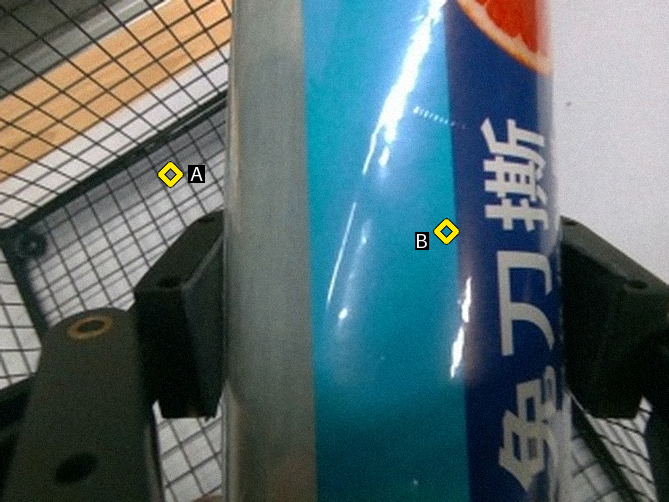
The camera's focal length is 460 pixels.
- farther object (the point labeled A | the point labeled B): point labeled A
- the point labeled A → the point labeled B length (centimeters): 21
